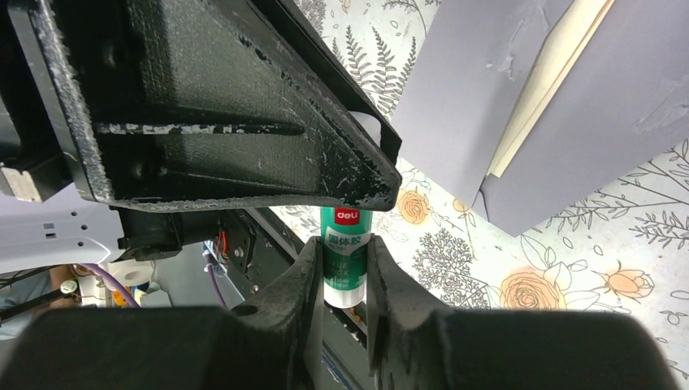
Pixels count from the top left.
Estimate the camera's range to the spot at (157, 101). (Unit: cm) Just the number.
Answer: 9.1
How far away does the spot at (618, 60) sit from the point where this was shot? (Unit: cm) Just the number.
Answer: 18.0
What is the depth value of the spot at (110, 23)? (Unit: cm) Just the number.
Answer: 7.9
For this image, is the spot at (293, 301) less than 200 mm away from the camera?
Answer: yes
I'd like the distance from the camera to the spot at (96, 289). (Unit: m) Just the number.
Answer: 1.213
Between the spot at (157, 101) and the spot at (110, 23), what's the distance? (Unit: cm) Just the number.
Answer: 1.9
